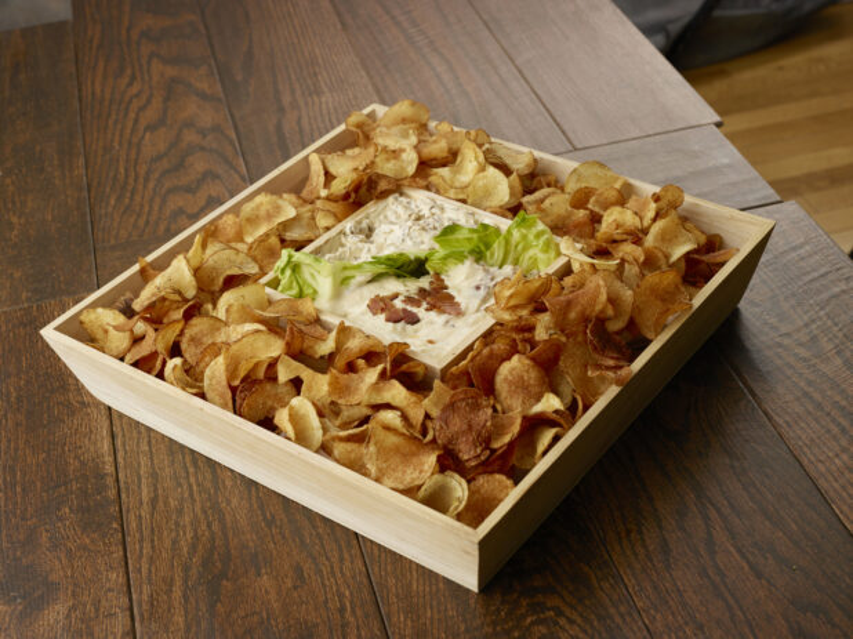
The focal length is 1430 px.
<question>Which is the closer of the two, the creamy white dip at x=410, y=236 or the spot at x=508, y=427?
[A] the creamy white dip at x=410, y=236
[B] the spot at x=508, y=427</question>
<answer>[B]</answer>
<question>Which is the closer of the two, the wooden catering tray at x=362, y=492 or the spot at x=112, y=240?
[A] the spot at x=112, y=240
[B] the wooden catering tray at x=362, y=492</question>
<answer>[B]</answer>
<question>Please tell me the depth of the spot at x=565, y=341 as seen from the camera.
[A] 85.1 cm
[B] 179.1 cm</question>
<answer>[A]</answer>
